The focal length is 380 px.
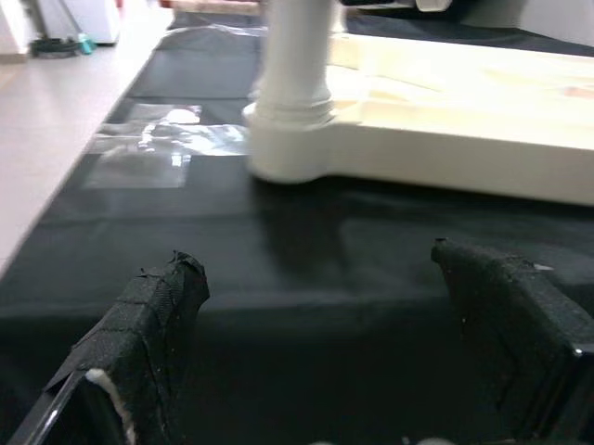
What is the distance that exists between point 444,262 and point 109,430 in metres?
0.085

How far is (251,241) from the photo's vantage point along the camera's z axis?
0.212m

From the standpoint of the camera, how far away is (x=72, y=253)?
192mm

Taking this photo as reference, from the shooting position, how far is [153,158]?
276 millimetres

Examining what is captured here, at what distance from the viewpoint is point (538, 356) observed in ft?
0.212

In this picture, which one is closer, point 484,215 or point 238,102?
point 484,215

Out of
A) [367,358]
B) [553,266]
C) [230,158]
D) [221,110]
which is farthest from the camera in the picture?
[221,110]

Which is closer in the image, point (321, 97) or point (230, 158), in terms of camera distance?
point (321, 97)

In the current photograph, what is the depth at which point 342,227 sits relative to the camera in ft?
0.756

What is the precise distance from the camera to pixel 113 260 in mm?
191

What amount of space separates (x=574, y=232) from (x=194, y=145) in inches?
11.17

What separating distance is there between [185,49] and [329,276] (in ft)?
1.556

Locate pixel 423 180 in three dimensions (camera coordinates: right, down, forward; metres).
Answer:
(0.088, -0.032, 0.267)

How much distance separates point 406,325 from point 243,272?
8.4 centimetres

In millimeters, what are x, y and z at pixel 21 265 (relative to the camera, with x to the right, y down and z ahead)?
(-139, 20, 184)

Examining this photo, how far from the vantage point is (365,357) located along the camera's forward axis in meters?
0.172

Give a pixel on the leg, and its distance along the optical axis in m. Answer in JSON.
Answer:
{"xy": [292, 92], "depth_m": 0.226}

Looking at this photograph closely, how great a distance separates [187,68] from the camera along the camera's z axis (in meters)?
0.463
